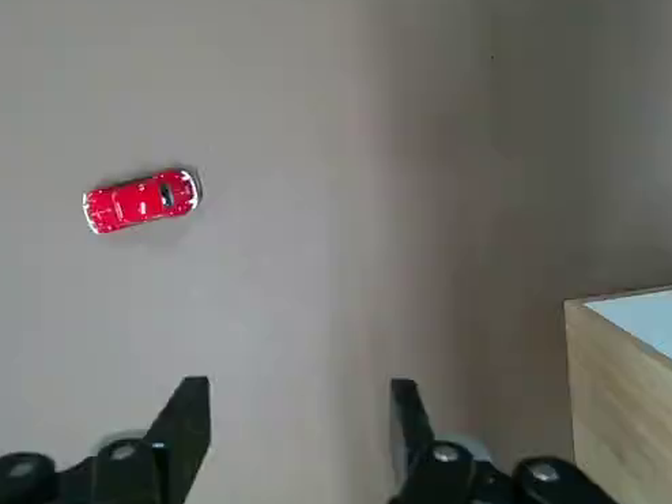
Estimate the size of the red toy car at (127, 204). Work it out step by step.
Real size ≈ 11.3 cm
Edges: (86, 215), (196, 187)
Size in pixels = √((196 − 86)² + (215 − 187)²) = 114 px
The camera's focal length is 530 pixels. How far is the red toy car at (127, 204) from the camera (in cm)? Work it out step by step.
Distance from the camera = focal length × real size / size in pixels = 530 × 11.3 / 114 = 52.5 cm
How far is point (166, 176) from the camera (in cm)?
52.2
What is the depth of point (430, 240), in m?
0.553
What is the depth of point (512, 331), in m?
0.569
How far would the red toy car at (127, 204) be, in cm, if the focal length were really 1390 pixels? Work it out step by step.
Distance from the camera = focal length × real size / size in pixels = 1390 × 11.3 / 114 = 137.8 cm
